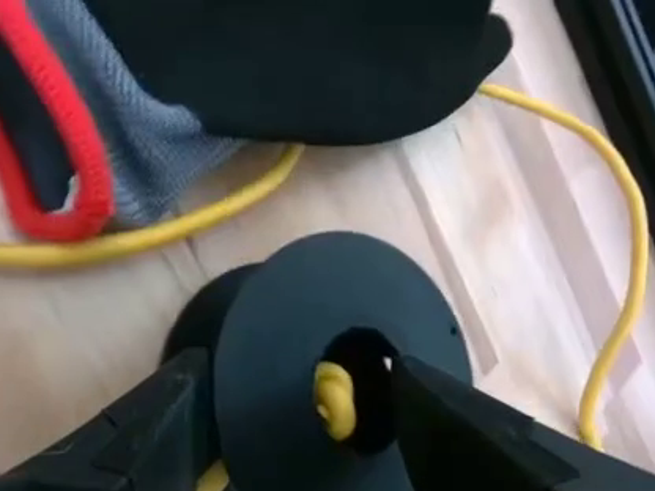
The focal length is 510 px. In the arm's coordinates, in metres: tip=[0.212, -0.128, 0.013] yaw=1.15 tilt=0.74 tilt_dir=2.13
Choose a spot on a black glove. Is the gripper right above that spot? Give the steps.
Black glove: at (298, 63)
Spot straight below the gripper: (303, 372)
Offset right in the picture ≈ 0.003 m
Offset up in the picture ≈ 0.081 m
Picture right, in the arm's axes = (cos(yaw), sin(yaw)) = (cos(1.15), sin(1.15)) = (0.408, 0.913)
Picture up, in the arm's axes = (-sin(yaw), cos(yaw)) = (-0.913, 0.408)
Move = offset right × picture right + offset up × picture up = 0.003 × (0.408, 0.913) + 0.081 × (-0.913, 0.408) = (-0.073, 0.036) m
New position = tip + move = (0.212, -0.128) + (-0.073, 0.036) = (0.139, -0.092) m
Length of the move = √((-0.073)² + 0.036²) = 0.081 m
Lined up (within 0.02 m)? 0.081 ≥ 0.02, so no
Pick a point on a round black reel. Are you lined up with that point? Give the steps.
Round black reel: at (290, 340)
Spot straight below the gripper: (303, 372)
Offset right in the picture ≈ -0.008 m
Offset up in the picture ≈ 0.005 m
Picture right, in the arm's axes = (cos(yaw), sin(yaw)) = (cos(1.15), sin(1.15)) = (0.408, 0.913)
Picture up, in the arm's axes = (-sin(yaw), cos(yaw)) = (-0.913, 0.408)
Move = offset right × picture right + offset up × picture up = -0.008 × (0.408, 0.913) + 0.005 × (-0.913, 0.408) = (-0.008, -0.005) m
New position = tip + move = (0.212, -0.128) + (-0.008, -0.005) = (0.204, -0.133) m
Length of the move = √((-0.008)² + (-0.005)²) = 0.009 m
Lined up (within 0.02 m)? 0.009 < 0.02, so yes
